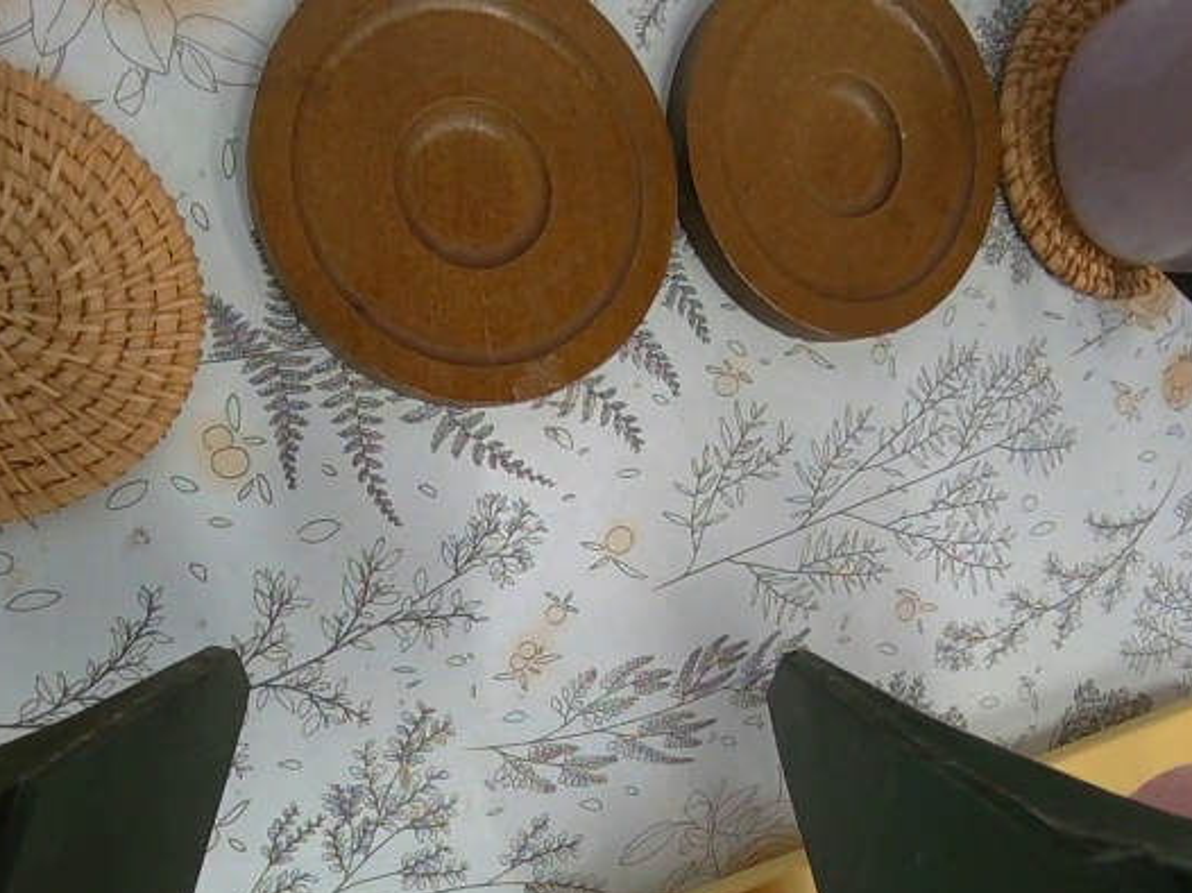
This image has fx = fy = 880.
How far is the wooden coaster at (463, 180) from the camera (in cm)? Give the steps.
Real span ≈ 10.6 cm
Edges: (254, 201), (674, 201)
Span in pixels = 674 - 254 = 420 px
Distance = focal length · real span / span in pixels = 880 · 10.6 / 420 = 22.2 cm
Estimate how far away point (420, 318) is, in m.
0.214
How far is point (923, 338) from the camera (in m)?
0.278
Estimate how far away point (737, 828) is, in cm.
27.3
